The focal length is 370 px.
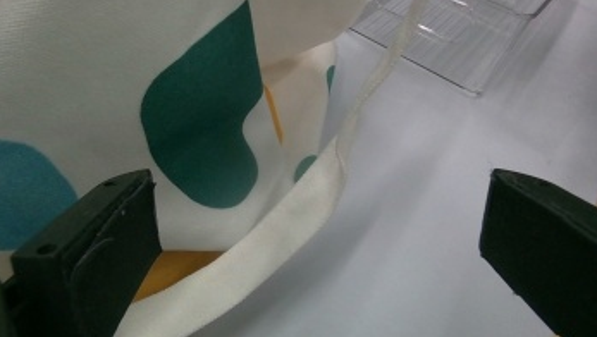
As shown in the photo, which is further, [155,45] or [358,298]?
[358,298]

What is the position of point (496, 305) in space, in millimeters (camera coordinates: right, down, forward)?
(112, 78, 218)

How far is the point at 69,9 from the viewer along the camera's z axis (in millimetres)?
105

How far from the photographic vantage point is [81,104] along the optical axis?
0.400 ft

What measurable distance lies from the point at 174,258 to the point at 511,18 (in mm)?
418

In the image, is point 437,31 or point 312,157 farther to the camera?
point 437,31

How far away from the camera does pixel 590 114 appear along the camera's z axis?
12.83 inches

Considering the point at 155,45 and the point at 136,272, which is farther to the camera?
the point at 155,45

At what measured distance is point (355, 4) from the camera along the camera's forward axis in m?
0.24

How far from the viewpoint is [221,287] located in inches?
6.64

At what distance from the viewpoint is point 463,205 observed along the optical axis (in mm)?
255

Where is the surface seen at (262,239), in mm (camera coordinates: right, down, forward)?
(-17, 34, 176)

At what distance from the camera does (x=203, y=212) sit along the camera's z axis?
0.18 m

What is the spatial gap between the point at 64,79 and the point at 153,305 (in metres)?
0.10

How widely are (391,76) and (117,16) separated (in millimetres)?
252

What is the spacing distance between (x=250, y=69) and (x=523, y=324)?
202 millimetres

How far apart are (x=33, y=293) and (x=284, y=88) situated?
0.24m

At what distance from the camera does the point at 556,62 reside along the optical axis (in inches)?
14.34

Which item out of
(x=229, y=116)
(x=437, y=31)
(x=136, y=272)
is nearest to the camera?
(x=136, y=272)

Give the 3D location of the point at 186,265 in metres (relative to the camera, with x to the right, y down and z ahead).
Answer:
(-0.056, 0.049, 0.185)

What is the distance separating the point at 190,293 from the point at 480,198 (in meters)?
0.20

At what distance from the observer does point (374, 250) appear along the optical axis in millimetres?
228

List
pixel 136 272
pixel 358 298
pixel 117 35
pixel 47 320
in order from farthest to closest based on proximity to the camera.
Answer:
pixel 358 298, pixel 117 35, pixel 136 272, pixel 47 320
